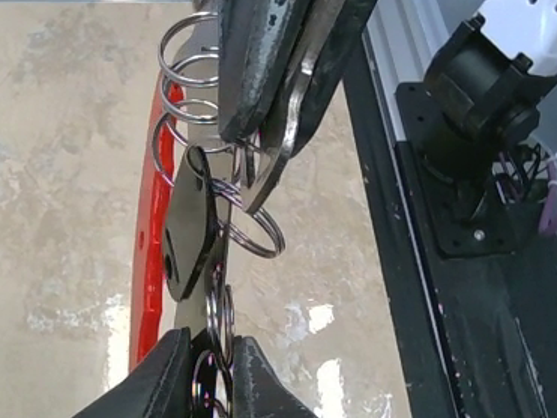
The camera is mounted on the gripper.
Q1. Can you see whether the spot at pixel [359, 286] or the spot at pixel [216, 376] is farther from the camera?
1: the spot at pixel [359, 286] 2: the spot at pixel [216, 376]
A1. 1

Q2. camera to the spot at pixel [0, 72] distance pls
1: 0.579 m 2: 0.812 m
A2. 1

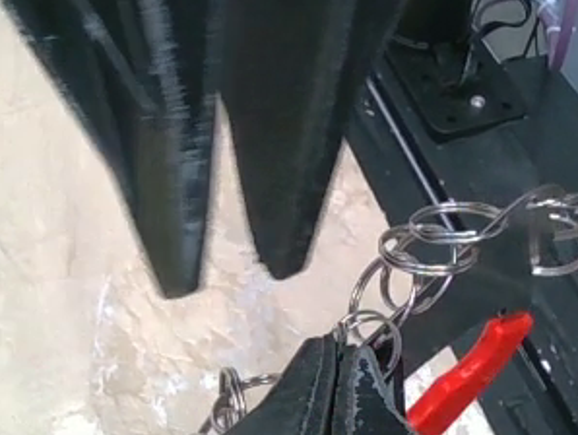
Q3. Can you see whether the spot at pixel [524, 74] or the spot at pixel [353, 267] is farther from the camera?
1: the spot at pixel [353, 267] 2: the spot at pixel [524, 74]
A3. 2

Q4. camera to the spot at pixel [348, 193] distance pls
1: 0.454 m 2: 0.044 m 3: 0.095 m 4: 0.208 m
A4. 1

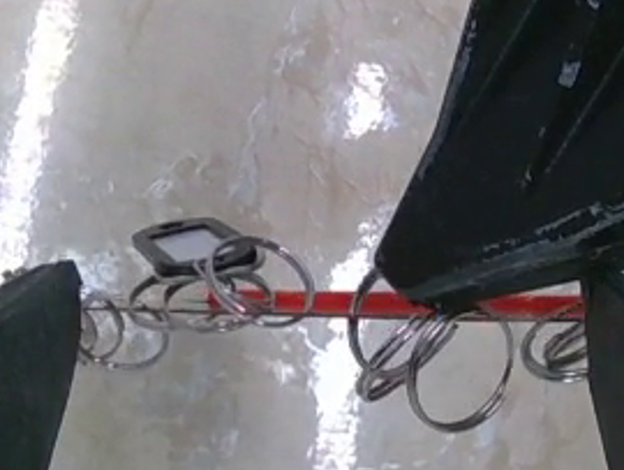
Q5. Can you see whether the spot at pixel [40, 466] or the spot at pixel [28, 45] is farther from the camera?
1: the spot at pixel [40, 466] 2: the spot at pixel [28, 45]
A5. 2

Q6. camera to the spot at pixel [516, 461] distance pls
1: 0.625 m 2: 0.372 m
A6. 2

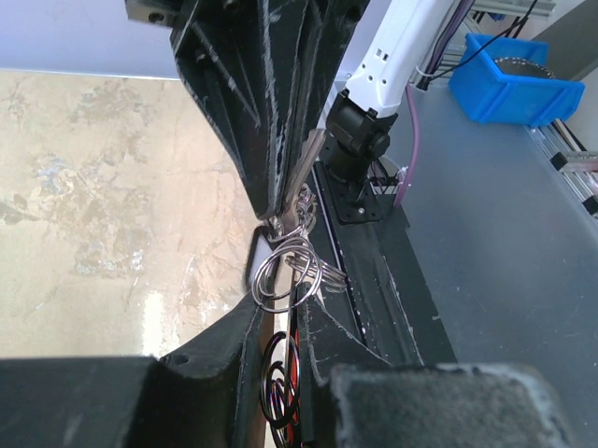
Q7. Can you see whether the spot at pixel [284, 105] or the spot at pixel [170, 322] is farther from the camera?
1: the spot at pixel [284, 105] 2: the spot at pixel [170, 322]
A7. 2

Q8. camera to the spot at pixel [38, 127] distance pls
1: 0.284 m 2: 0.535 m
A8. 2

